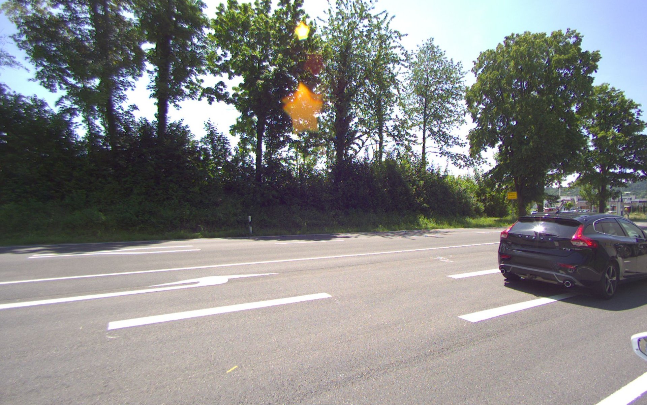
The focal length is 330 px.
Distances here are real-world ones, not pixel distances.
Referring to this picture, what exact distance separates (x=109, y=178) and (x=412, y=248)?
14860 millimetres

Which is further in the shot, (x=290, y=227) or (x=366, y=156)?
(x=366, y=156)

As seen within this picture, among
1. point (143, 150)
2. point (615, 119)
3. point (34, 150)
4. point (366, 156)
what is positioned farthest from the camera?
point (615, 119)

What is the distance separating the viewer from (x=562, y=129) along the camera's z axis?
3081 centimetres

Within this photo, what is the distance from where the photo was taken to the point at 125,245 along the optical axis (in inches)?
420

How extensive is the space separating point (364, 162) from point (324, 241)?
15.5 m

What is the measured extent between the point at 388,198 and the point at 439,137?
9.35 meters

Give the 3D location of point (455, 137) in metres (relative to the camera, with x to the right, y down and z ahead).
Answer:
(12.02, -6.02, 30.89)

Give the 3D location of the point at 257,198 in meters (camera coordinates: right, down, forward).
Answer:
(-4.08, -0.37, 19.74)

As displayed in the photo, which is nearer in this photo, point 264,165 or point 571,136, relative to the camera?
point 264,165

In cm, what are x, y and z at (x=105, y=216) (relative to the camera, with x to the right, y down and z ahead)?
(-1000, 50, 1510)

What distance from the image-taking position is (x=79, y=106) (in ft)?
55.6

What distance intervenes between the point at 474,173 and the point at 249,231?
32.7m

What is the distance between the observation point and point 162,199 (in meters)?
17.4

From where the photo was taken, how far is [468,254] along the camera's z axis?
19.2 ft

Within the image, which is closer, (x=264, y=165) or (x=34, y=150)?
(x=34, y=150)

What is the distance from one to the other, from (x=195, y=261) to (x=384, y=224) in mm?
14823

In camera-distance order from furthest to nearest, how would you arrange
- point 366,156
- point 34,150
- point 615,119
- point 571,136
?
point 615,119 > point 571,136 > point 366,156 > point 34,150

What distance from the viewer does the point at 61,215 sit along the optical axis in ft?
48.2

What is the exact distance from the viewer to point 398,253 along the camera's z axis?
9407mm

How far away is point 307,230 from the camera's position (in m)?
17.7

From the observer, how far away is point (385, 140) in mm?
26322

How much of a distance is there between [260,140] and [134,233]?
10.9 m
